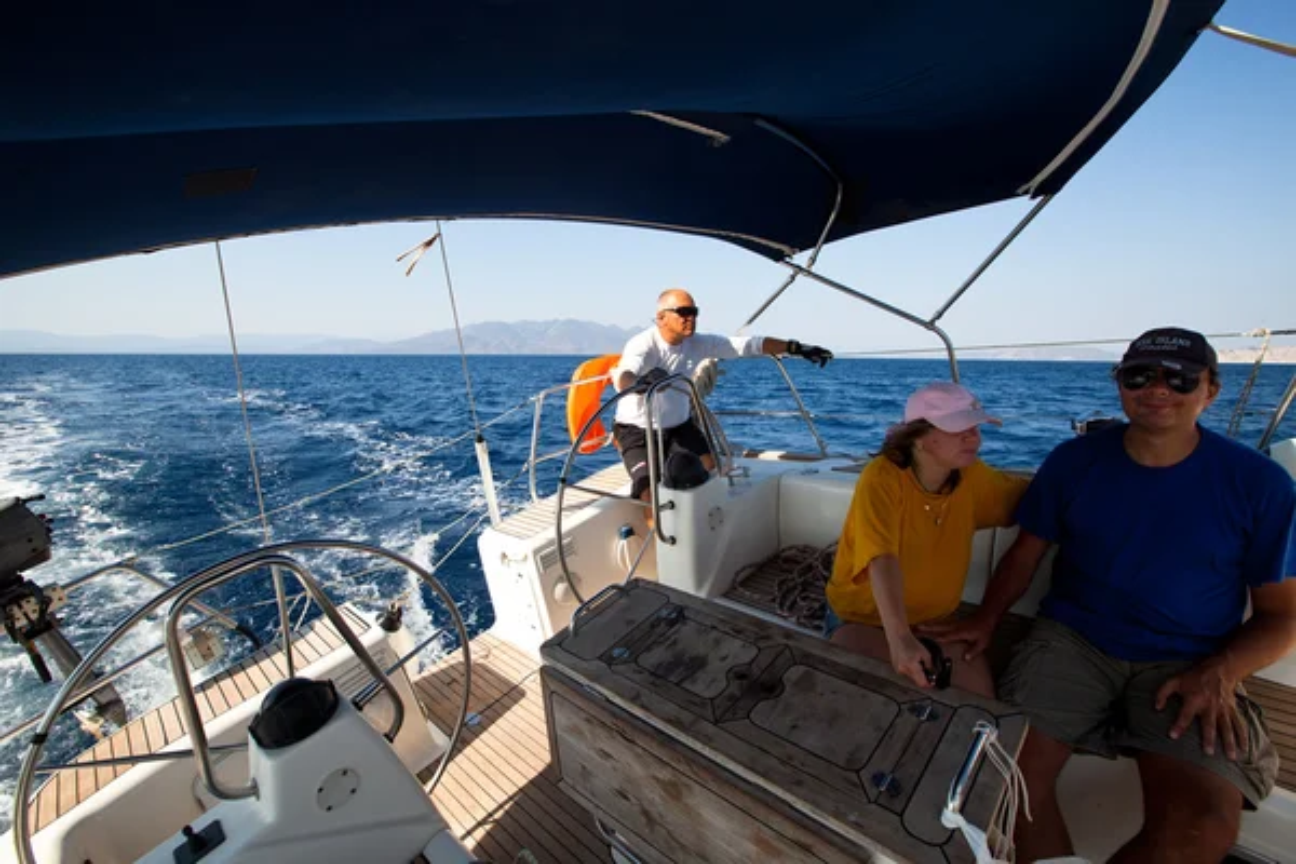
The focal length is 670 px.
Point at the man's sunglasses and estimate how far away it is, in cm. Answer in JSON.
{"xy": [1156, 372], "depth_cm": 132.1}
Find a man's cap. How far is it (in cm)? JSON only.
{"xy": [1171, 351], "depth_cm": 130.5}
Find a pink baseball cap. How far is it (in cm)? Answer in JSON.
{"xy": [947, 409], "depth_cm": 141.6}
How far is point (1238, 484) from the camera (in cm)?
131.3
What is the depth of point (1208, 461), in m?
1.346
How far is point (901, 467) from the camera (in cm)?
154.1
